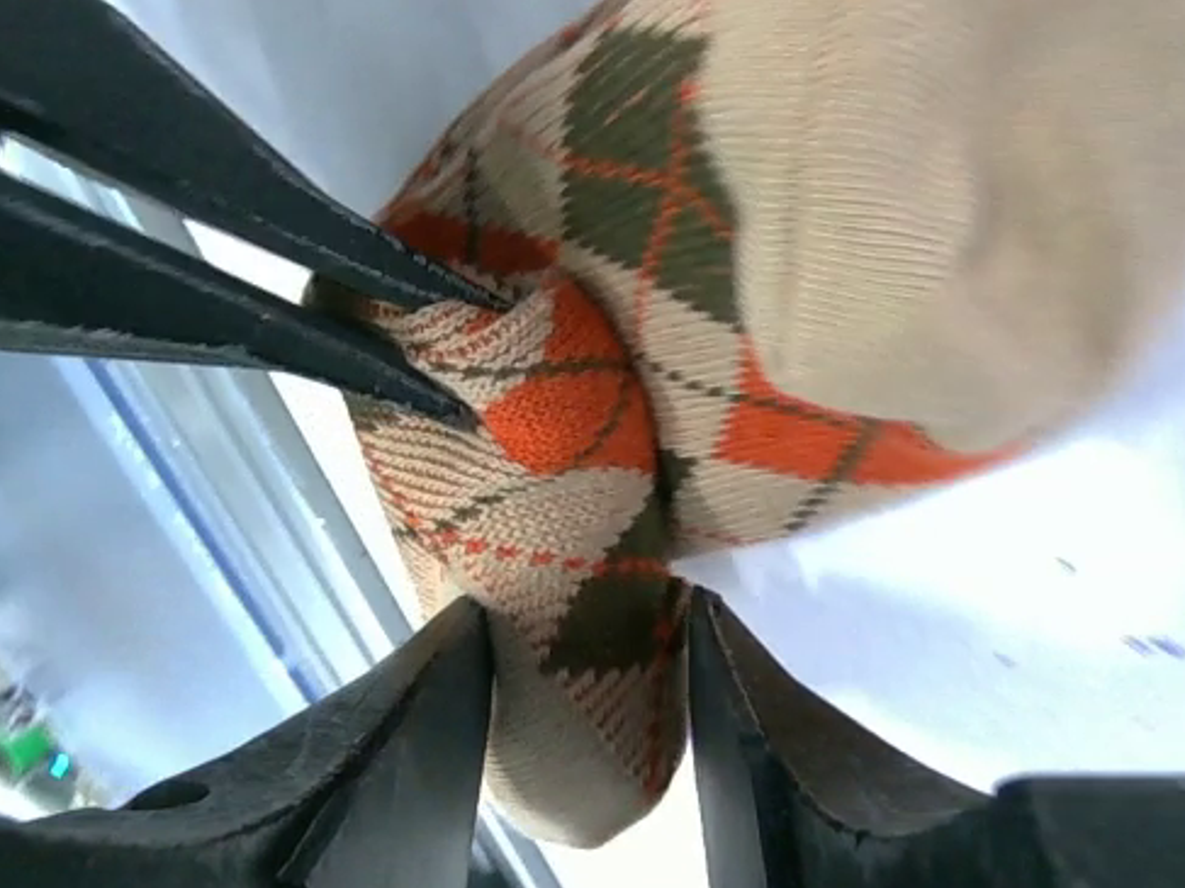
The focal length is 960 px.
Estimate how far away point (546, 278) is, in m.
0.129
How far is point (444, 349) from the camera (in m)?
0.127
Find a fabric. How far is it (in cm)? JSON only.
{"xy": [828, 225], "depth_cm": 9.1}
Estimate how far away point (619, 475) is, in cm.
13.6
